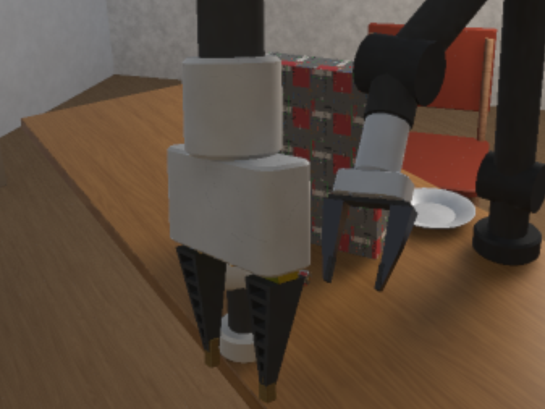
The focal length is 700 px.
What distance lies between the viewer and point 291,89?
1.027 meters

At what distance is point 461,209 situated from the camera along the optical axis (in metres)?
1.203

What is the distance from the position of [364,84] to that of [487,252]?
0.396 m

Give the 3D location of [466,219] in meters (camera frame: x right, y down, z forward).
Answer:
(0.315, 0.021, 1.165)

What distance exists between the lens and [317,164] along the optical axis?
1.063 m

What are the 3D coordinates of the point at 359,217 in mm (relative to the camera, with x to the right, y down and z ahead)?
(131, 17, 1069)

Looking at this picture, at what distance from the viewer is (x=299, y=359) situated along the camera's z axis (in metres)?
0.895

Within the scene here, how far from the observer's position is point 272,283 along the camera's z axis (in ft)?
1.349

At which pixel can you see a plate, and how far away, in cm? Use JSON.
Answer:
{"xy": [440, 207], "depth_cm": 122.3}

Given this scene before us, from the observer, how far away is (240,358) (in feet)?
2.894

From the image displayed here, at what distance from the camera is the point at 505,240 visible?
3.500 feet

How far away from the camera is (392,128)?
76.8cm
